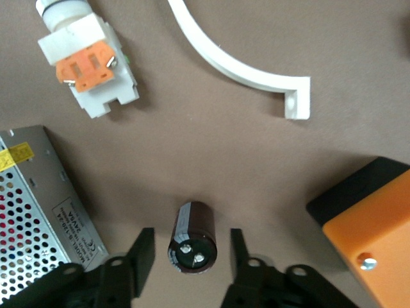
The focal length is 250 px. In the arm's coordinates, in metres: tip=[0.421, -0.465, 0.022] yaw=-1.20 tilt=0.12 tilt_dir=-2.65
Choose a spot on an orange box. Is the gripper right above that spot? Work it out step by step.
Orange box: at (369, 225)
Going straight down, the gripper lands at: (191, 251)
Error right in the picture ≈ 0.103 m
Error up in the picture ≈ 0.027 m
Picture right, in the arm's axes = (cos(yaw), sin(yaw)) = (cos(-1.20), sin(-1.20)) = (0.362, -0.932)
Picture up, in the arm's axes = (-sin(yaw), cos(yaw)) = (0.932, 0.362)
Move = error right × picture right + error up × picture up = 0.103 × (0.362, -0.932) + 0.027 × (0.932, 0.362) = (0.062, -0.086) m
Goal = tip + move = (0.421, -0.465) + (0.062, -0.086) = (0.483, -0.551) m
Distance to move = √(0.062² + (-0.086)²) = 0.106 m
Lined up (within 0.02 m)? 0.106 ≥ 0.02, so no
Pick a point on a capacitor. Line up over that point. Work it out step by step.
Capacitor: at (192, 237)
Going straight down, the gripper lands at: (191, 251)
Error right in the picture ≈ 0.002 m
Error up in the picture ≈ 0.020 m
Picture right, in the arm's axes = (cos(yaw), sin(yaw)) = (cos(-1.20), sin(-1.20)) = (0.362, -0.932)
Picture up, in the arm's axes = (-sin(yaw), cos(yaw)) = (0.932, 0.362)
Move = error right × picture right + error up × picture up = 0.002 × (0.362, -0.932) + 0.020 × (0.932, 0.362) = (0.019, 0.005) m
Goal = tip + move = (0.421, -0.465) + (0.019, 0.005) = (0.440, -0.460) m
Distance to move = √(0.019² + 0.005²) = 0.01965 m
Lined up before the move (within 0.02 m)? 0.01965 < 0.02, so yes
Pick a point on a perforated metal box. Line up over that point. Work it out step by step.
Perforated metal box: at (38, 218)
Going straight down, the gripper lands at: (191, 251)
Error right in the picture ≈ -0.090 m
Error up in the picture ≈ 0.030 m
Picture right, in the arm's axes = (cos(yaw), sin(yaw)) = (cos(-1.20), sin(-1.20)) = (0.362, -0.932)
Picture up, in the arm's axes = (-sin(yaw), cos(yaw)) = (0.932, 0.362)
Move = error right × picture right + error up × picture up = -0.090 × (0.362, -0.932) + 0.030 × (0.932, 0.362) = (-0.005, 0.095) m
Goal = tip + move = (0.421, -0.465) + (-0.005, 0.095) = (0.416, -0.370) m
Distance to move = √((-0.005)² + 0.095²) = 0.095 m
Lined up before the move (within 0.02 m)? 0.095 ≥ 0.02, so no
